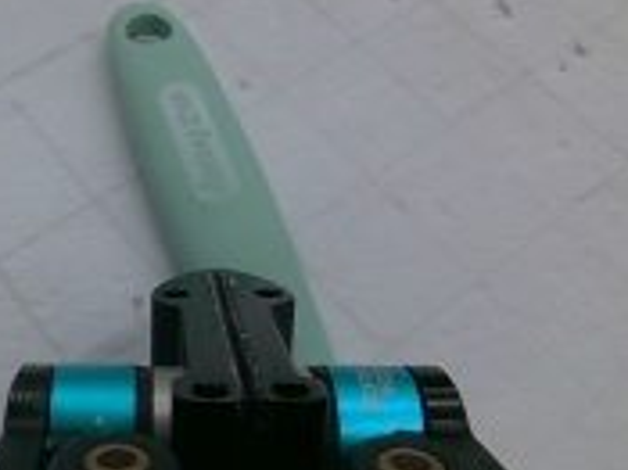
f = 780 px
the surface at (256, 382) or the surface at (84, 95) nearer camera: the surface at (256, 382)
handle in frame: yes
